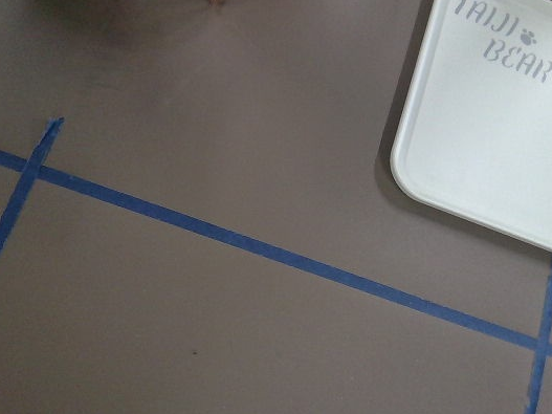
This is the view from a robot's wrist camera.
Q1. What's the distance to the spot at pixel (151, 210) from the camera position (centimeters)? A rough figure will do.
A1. 35 centimeters.

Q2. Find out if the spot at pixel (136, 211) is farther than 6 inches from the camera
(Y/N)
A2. Y.

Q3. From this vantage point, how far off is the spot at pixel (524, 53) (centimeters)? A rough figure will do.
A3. 43 centimeters.

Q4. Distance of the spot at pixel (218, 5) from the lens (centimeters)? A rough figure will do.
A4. 39 centimeters.

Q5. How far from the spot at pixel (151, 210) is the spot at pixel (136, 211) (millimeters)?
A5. 10 millimeters.

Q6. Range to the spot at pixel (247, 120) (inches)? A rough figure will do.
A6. 15 inches.

